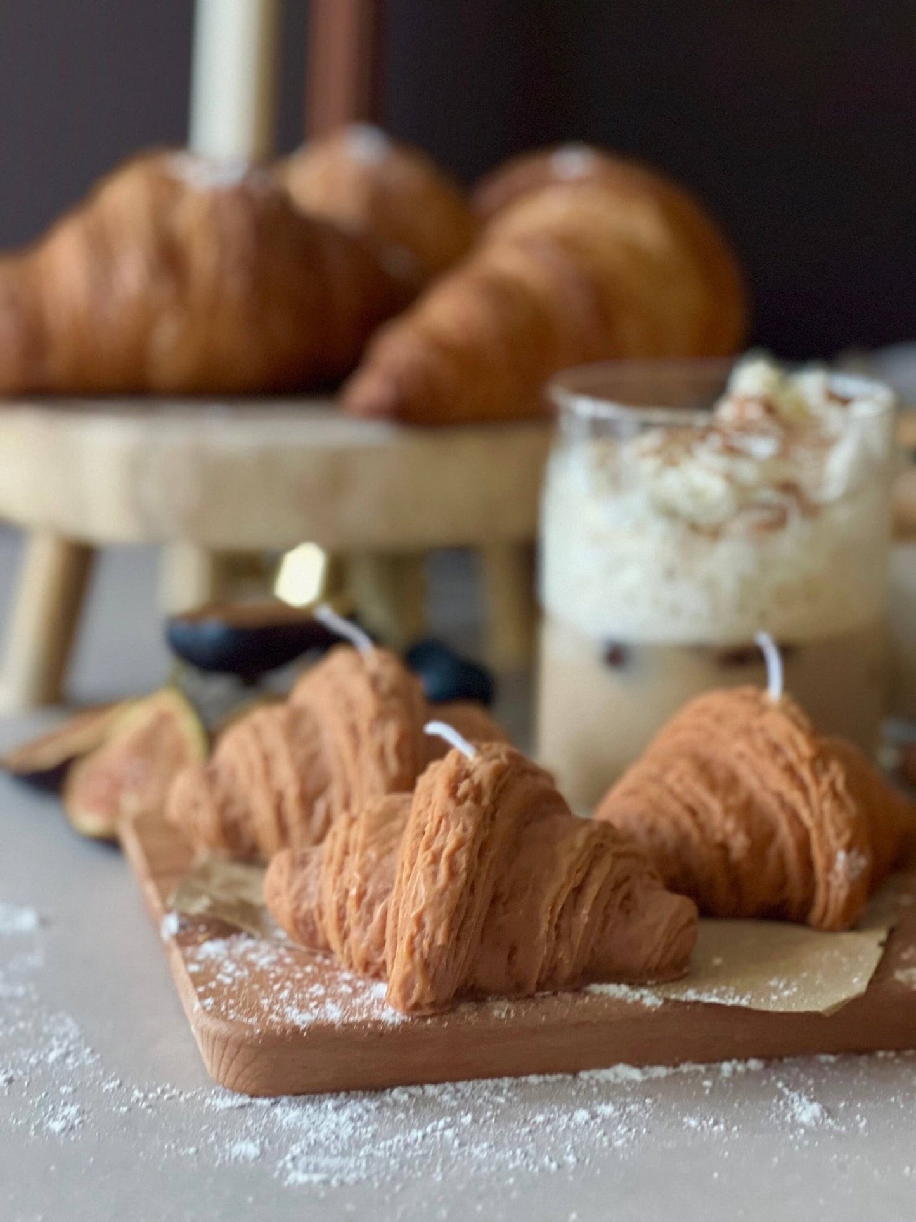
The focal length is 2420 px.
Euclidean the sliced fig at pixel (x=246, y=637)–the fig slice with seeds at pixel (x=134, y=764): 41 mm
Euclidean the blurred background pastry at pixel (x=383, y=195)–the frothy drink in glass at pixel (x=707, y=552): 255 mm
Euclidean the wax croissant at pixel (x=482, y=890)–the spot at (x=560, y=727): 137 mm
